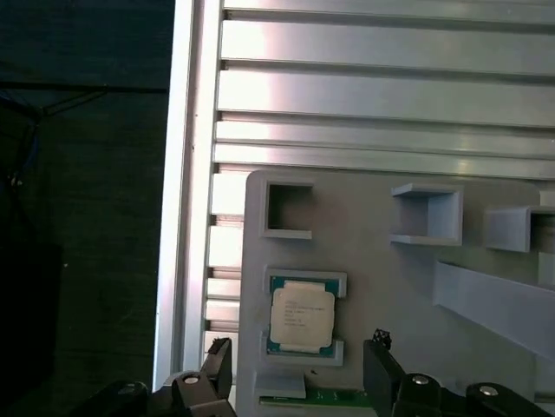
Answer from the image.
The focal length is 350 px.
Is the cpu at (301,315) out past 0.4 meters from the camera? no
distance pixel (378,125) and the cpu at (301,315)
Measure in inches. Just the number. 6.0
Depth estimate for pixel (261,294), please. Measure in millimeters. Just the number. 252
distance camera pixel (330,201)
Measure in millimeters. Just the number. 254
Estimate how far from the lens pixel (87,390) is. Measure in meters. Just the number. 1.098
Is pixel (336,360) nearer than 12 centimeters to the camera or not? no
